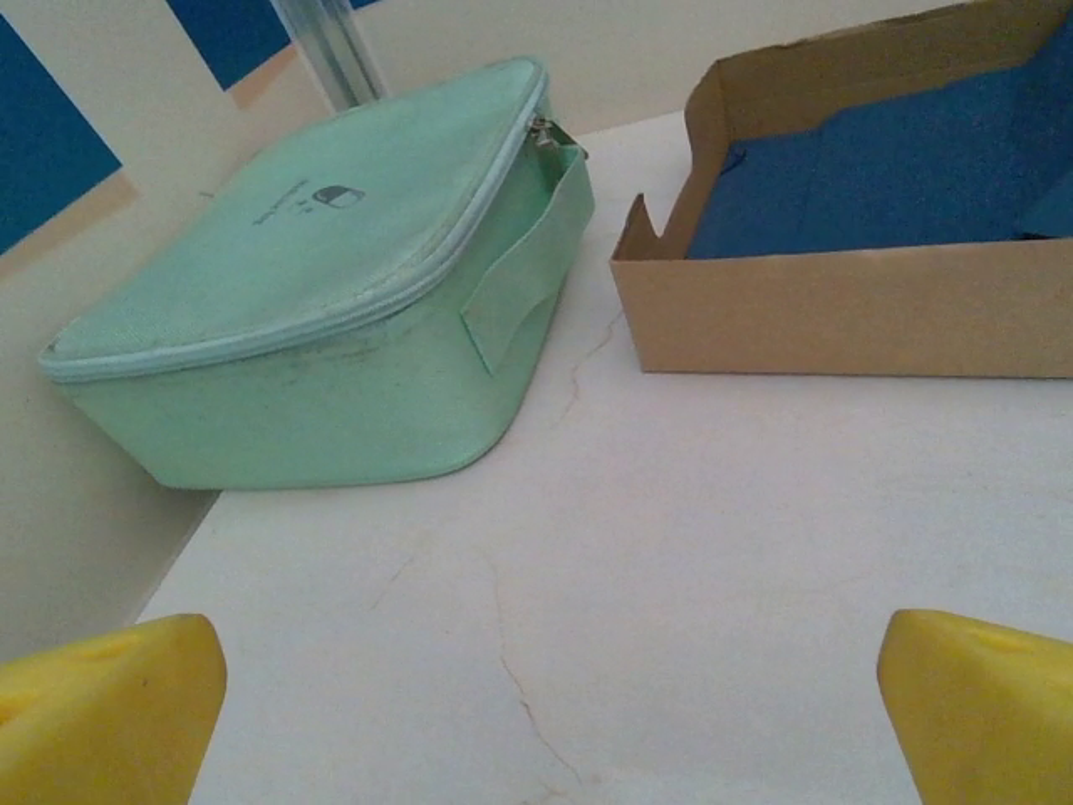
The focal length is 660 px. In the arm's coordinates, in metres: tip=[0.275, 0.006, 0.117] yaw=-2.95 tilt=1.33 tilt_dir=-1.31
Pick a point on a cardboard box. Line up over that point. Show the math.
Cardboard box: at (963, 309)
Where the gripper would land: below the image
Error right in the image: about 0.121 m
Error up in the image: about 0.130 m
Image right, in the arm's axes = (cos(yaw), sin(yaw)) = (cos(-2.95), sin(-2.95)) = (-0.982, -0.190)
Image up, in the arm's axes = (-sin(yaw), cos(yaw)) = (0.190, -0.982)
Move = error right * image right + error up * image up = 0.121 * (-0.982, -0.190) + 0.130 * (0.190, -0.982) = (-0.094, -0.151) m
Target = tip + move = (0.275, 0.006) + (-0.094, -0.151) = (0.181, -0.145) m
Length of the move = sqrt((-0.094)^2 + (-0.151)^2) = 0.178 m
Lined up already (within 0.02 m)? 0.178 >= 0.02, so no
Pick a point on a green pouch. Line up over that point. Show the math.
Green pouch: at (341, 327)
Where the gripper would land: below the image
Error right in the image: about -0.084 m
Error up in the image: about 0.150 m
Image right, in the arm's axes = (cos(yaw), sin(yaw)) = (cos(-2.95), sin(-2.95)) = (-0.982, -0.190)
Image up, in the arm's axes = (-sin(yaw), cos(yaw)) = (0.190, -0.982)
Move = error right * image right + error up * image up = -0.084 * (-0.982, -0.190) + 0.150 * (0.190, -0.982) = (0.111, -0.131) m
Target = tip + move = (0.275, 0.006) + (0.111, -0.131) = (0.386, -0.125) m
Length of the move = sqrt(0.111^2 + (-0.131)^2) = 0.172 m
Lined up already (within 0.02 m)? 0.172 >= 0.02, so no
